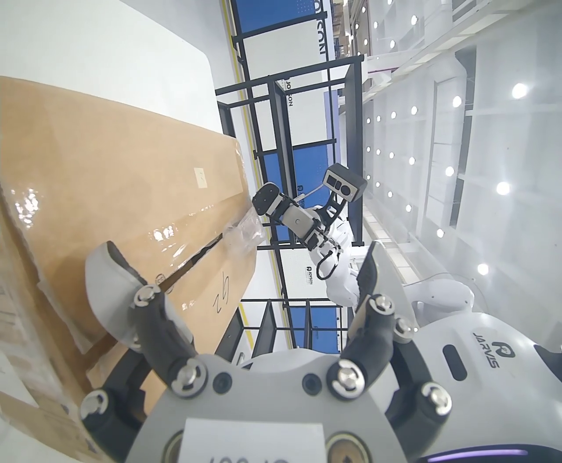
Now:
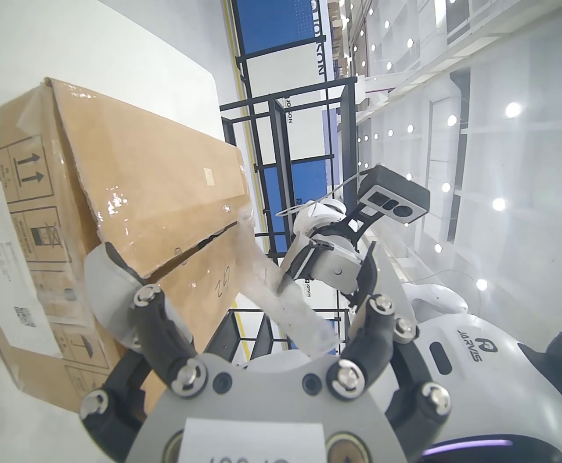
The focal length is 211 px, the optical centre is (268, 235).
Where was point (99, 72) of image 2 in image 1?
[71, 56]
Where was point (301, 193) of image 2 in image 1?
[303, 180]
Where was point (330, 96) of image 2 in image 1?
[332, 77]
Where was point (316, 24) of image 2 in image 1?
[316, 1]
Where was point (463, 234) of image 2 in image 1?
[466, 218]
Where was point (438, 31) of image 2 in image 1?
[443, 7]
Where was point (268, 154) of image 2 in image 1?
[268, 140]
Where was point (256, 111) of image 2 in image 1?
[255, 94]
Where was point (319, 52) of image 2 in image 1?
[320, 30]
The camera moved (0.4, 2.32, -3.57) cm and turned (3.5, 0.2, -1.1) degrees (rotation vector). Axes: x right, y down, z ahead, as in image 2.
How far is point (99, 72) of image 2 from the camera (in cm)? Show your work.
In image 1: (71, 56)
Lens distortion: too large to triangulate
Estimated depth ≈ 27.1 cm
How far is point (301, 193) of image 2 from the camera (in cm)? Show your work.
In image 1: (303, 180)
Lens distortion: small
Corrected for the turn = (303, 180) rotated by (-3.5, -0.2, 1.1) degrees = (303, 194)
Disparity in x = 303 - 301 = 2 px, too small to triangulate
Estimated depth ≈ 311.1 cm
